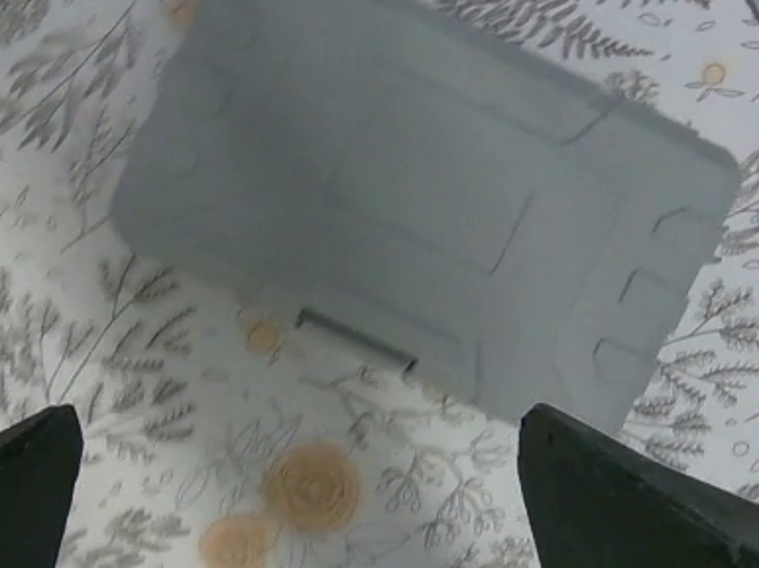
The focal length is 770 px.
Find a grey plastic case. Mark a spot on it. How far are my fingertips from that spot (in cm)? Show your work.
Where the fingertips would meet: pixel (296, 423), depth ≈ 14.9 cm
Grey plastic case: pixel (408, 185), depth ≈ 25.8 cm
Ahead = object depth − fingertip depth = 25.8 − 14.9 = 10.9 cm
Right of the fingertips ≈ 3.7 cm
Down from the fingertips ≈ -6.6 cm
Distance = √(ahead² + right² + down²) = √(10.9² + 3.7² + (-6.6)²) = 13.3 cm
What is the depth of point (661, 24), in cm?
30.1
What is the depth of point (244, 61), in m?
0.257
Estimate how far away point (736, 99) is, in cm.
30.2
